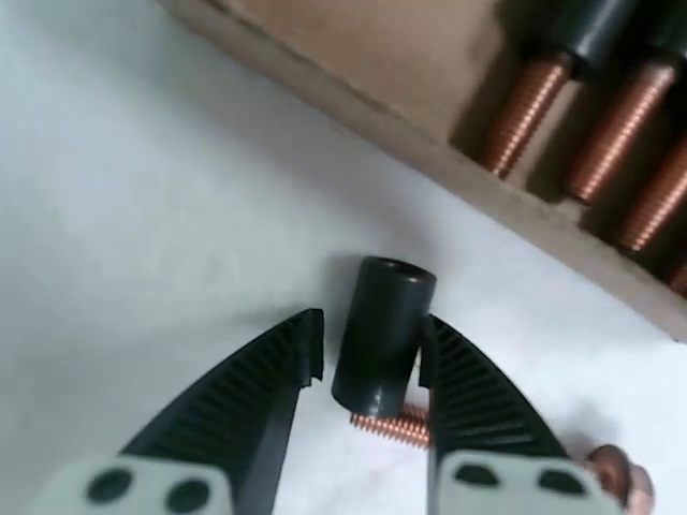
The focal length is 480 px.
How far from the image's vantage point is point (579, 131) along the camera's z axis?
0.113 meters

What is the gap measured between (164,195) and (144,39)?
3.4cm

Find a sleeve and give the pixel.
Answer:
[385,323]

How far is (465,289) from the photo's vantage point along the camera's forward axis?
0.118 metres

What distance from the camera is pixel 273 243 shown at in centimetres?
11.5

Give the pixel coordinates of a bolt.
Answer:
(389, 428)

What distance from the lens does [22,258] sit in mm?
115

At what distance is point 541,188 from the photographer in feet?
0.378

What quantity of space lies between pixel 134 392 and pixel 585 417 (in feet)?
0.375

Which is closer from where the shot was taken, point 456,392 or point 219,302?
point 456,392

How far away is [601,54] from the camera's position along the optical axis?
9.9 cm

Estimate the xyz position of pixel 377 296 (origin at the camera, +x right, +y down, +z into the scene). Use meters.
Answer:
(0.005, 0.009, 0.107)

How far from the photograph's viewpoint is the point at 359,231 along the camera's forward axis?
0.375 ft

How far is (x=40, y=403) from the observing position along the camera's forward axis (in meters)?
0.123

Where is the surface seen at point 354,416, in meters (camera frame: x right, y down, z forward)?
(0.000, 0.040, 0.120)

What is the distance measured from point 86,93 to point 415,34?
75mm

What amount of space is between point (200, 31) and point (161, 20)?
0.43 inches
